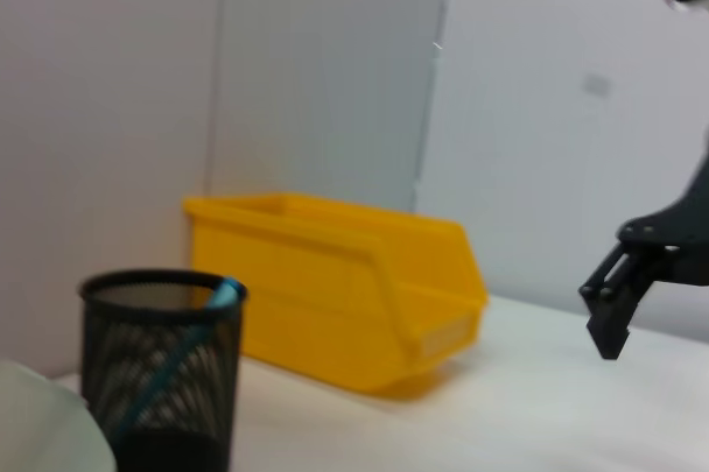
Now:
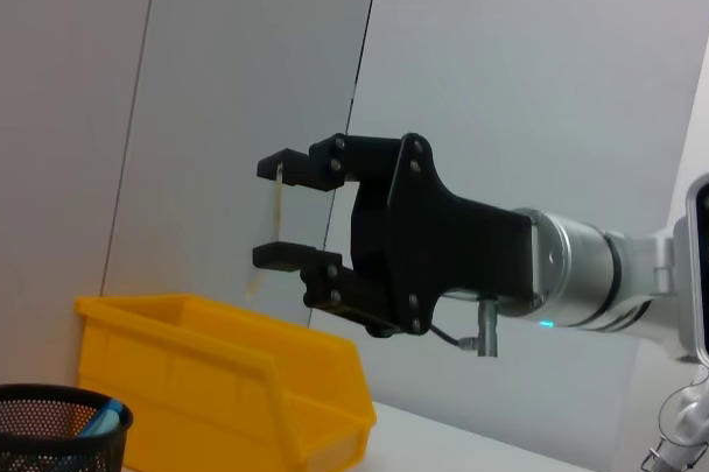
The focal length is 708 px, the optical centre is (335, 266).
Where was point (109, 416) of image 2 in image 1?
[226, 290]
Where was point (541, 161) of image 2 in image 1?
[657, 19]
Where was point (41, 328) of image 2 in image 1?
[153, 227]
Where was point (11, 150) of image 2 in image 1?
[105, 49]
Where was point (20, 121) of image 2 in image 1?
[110, 18]
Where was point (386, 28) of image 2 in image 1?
out of view
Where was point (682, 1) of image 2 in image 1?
out of view
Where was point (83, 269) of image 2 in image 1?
[186, 169]
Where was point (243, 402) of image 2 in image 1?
[352, 285]
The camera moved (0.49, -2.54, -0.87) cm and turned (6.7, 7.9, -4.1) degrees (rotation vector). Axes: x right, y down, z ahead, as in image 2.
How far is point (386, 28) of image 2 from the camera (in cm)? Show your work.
Same point in image 1: out of view, so can't triangulate
Depth by eye ~ 90.8 cm
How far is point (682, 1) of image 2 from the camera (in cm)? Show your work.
Same point in image 1: out of view, so can't triangulate
Depth by eye ~ 78.9 cm
